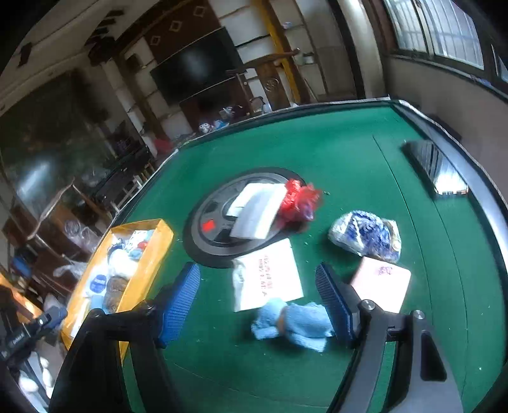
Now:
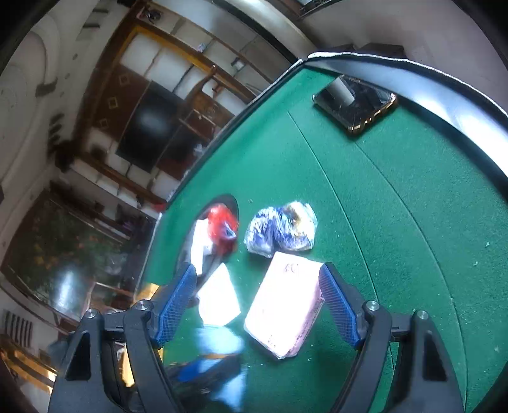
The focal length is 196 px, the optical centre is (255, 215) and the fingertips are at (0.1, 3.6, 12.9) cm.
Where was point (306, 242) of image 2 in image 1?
[395, 257]
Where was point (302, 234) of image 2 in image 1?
[396, 250]
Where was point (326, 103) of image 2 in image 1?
[421, 157]
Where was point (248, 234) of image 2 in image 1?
[339, 225]
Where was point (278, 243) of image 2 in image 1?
[371, 247]
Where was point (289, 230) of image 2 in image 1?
[388, 242]
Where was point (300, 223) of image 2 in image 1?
[396, 240]
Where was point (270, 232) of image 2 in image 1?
[372, 234]
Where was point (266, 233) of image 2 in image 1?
[366, 234]
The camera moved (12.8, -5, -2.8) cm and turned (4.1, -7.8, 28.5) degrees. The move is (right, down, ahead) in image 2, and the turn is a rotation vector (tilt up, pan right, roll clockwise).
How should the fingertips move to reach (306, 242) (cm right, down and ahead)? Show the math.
Match in image 1: (395, 257)
Lens distortion: too large to triangulate
Estimated depth: about 17.1 cm
Right of the camera: about 4.7 cm
Down from the camera: about 2.5 cm
From the fingertips = (right, down, depth) - fingertips = (4.7, 2.5, 17.1) - (0.1, 3.6, 12.9) = (4.6, -1.1, 4.2) cm
If I closed now, would that point be between the fingertips? no
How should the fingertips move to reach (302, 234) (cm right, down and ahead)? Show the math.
Match in image 1: (396, 250)
Lens distortion: too large to triangulate
Estimated depth: about 17.3 cm
Right of the camera = (x - centre x) * depth / focal length = (302 - 255) * 17.3 / 196 = 4.1 cm
Down from the camera = (y - centre y) * depth / focal length = (234 - 215) * 17.3 / 196 = 1.7 cm
From the fingertips = (right, down, depth) - fingertips = (4.1, 1.7, 17.3) - (0.1, 3.6, 12.9) = (4.0, -1.9, 4.4) cm
If I closed now, would that point be between the fingertips? no
